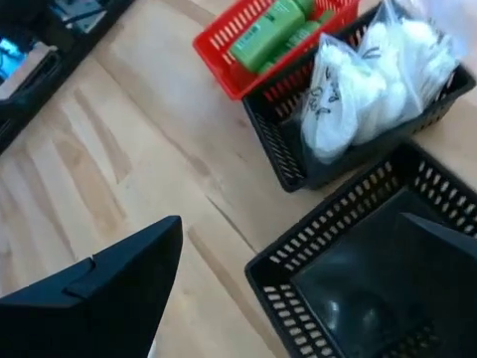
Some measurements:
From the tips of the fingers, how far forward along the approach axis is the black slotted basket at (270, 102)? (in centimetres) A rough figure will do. 22 centimetres ahead.
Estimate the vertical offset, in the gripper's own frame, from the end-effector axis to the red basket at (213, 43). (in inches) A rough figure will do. Shift 3 inches up.
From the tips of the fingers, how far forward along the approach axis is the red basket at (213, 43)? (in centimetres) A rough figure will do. 30 centimetres ahead.
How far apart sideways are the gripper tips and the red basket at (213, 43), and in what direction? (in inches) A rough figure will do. 3 inches left, more or less.
